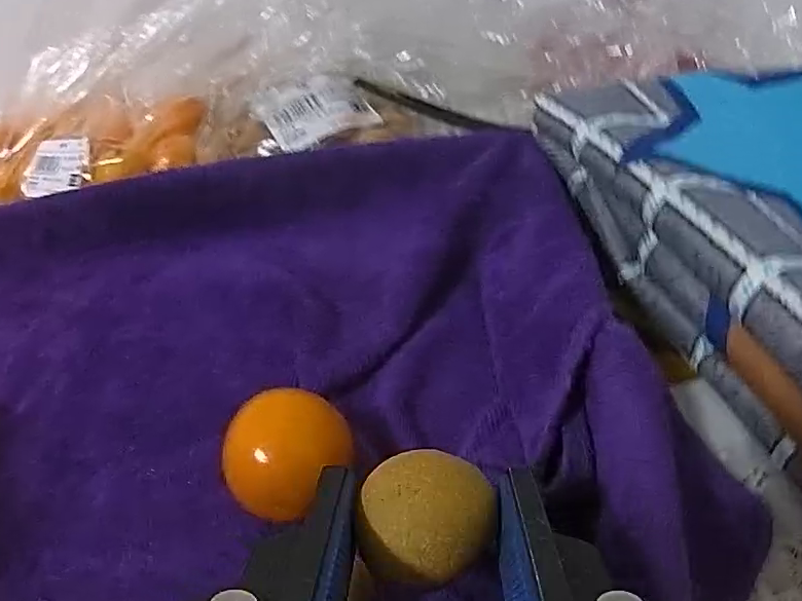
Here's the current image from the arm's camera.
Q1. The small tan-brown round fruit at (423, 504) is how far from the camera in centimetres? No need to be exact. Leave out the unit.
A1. 10

